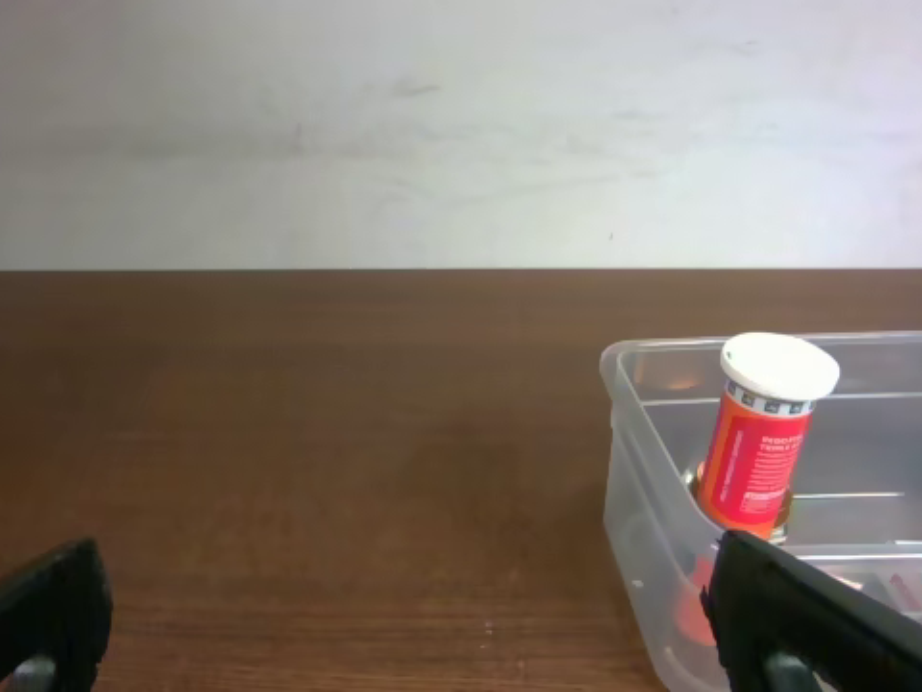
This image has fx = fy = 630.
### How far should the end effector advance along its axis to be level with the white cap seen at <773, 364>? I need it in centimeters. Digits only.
11.0

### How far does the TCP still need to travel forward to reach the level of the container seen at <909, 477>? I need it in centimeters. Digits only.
19.7

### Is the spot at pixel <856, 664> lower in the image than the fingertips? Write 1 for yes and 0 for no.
1

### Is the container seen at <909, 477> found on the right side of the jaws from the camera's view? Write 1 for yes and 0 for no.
1

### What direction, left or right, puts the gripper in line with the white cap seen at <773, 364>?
right

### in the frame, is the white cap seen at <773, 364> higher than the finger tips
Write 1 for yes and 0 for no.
1

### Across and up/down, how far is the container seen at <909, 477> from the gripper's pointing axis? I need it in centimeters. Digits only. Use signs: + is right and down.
26.5, 13.6

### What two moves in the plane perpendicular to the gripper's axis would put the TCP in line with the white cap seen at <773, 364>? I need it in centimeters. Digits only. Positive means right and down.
11.7, 2.2

